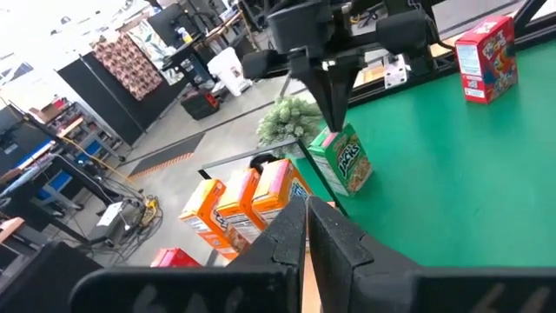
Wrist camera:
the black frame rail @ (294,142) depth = 390 mm
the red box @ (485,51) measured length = 127 mm
